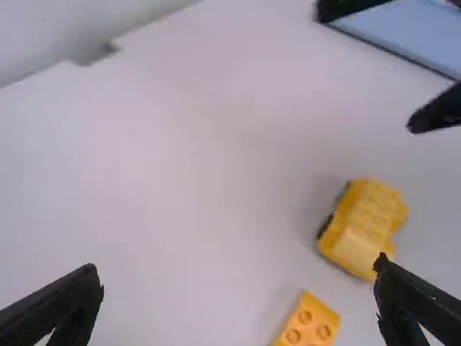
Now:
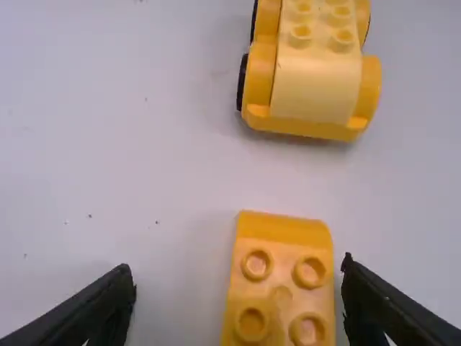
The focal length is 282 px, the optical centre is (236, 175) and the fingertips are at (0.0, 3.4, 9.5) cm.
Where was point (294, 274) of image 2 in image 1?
[318, 328]
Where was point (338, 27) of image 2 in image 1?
[378, 227]
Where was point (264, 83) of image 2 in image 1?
[333, 234]
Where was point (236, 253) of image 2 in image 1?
[298, 308]
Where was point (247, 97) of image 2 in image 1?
[323, 240]
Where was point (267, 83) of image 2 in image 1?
[334, 235]
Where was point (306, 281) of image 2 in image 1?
[322, 334]
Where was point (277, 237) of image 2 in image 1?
[317, 311]
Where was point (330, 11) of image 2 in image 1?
[377, 218]
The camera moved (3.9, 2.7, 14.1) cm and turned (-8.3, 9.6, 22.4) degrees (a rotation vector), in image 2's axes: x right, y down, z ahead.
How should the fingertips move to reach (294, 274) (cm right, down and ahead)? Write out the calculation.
Same point in image 1: (318, 328)
Lens distortion: small
Without the rotation = (318, 328) rotated by (8.3, -9.6, -22.4) degrees = (306, 245)
Parallax in y = 245 - 274 = -29 px
Pixels from centre = 245 - 175 = 70 px
Depth = (focal length * move down - pixels from centre * move ahead) / parallax = (282 * 2.7 - 70 * 14.1) / (-29) = (761.4 - 987) / (-29) = -225.6 / (-29) = 7.8 cm
Right of the camera = (x - centre x) * depth / focal length = (294 - 236) * 7.8 / 282 = 1.6 cm
Down from the camera = (y - centre y) * depth / focal length = (274 - 175) * 7.8 / 282 = 2.7 cm
Offset = (right, down, depth) - fingertips = (1.6, 2.7, 7.8) - (0.0, 3.4, 9.5) = (1.6, -0.7, -1.7) cm
Between the fingers? maybe
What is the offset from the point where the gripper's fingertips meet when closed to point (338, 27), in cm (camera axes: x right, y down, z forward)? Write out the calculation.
Same point in image 1: (378, 227)
Lens distortion: small
Without the rotation = (378, 227) rotated by (8.3, -9.6, -22.4) degrees = (324, 139)
Parallax in y = 139 - 27 = 112 px
Pixels from centre = 139 - 175 = -36 px
Depth = (focal length * move down - pixels from centre * move ahead) / parallax = (282 * 2.7 - (-36) * 14.1) / 112 = (761.4 - (-507.6)) / 112 = 1269 / 112 = 11.3 cm
Right of the camera = (x - centre x) * depth / focal length = (338 - 236) * 11.3 / 282 = 4.1 cm
Down from the camera = (y - centre y) * depth / focal length = (27 - 175) * 11.3 / 282 = -5.9 cm
Offset = (right, down, depth) - fingertips = (4.1, -5.9, 11.3) - (0.0, 3.4, 9.5) = (4.1, -9.3, 1.8) cm
Between the fingers? no
